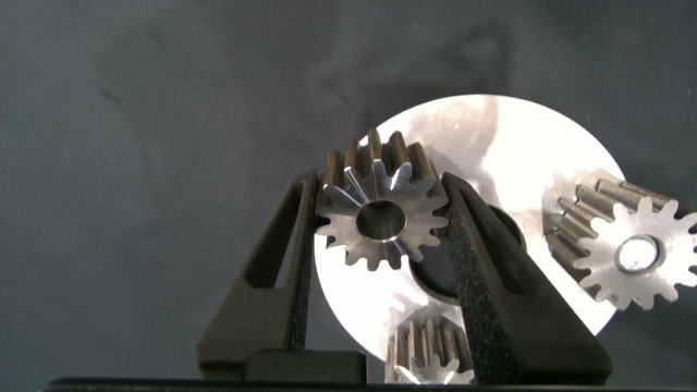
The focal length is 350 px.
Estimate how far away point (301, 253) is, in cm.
8.7
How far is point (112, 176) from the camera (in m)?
0.178
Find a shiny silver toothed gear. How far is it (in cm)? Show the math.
Position in the image: (621, 213)
Opposite edges: (621, 182), (621, 308)
Apparent size = 308 − 182 = 126 px
True size ≈ 4.5 cm
Distance from the camera = focal length × true size ÷ apparent size = 350 × 4.5 ÷ 126 = 12.5 cm
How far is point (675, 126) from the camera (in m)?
0.139
